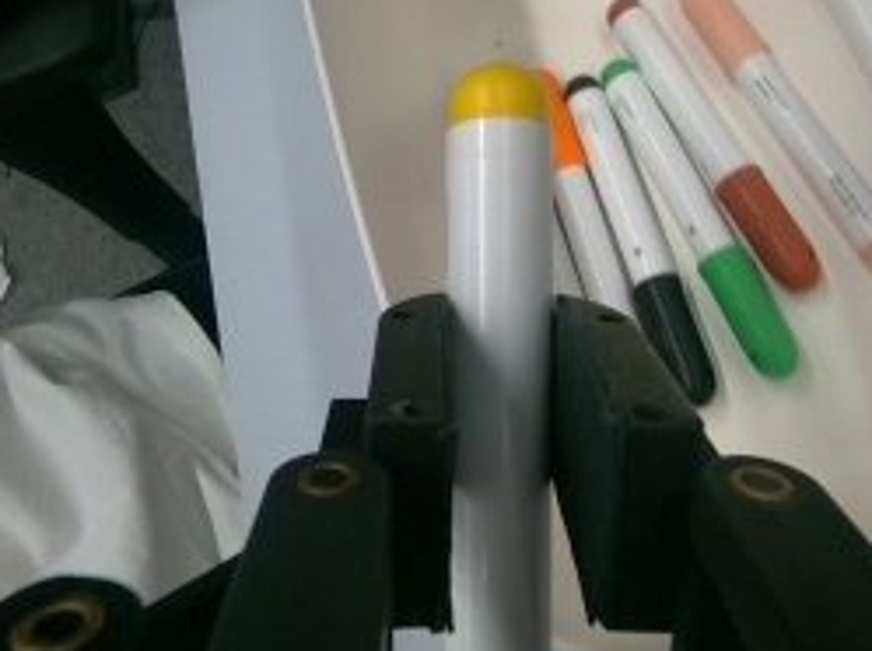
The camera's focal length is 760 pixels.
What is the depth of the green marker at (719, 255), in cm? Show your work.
True span ≈ 13.2 cm
Edges: (610, 63), (787, 373)
Apparent span = √((787 - 610)² + (373 - 63)²) = 357 px
Distance = focal length × true span / apparent span = 760 × 13.2 / 357 = 28.1 cm
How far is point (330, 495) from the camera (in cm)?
6.8
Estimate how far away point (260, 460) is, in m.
0.331
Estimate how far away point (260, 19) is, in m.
0.383
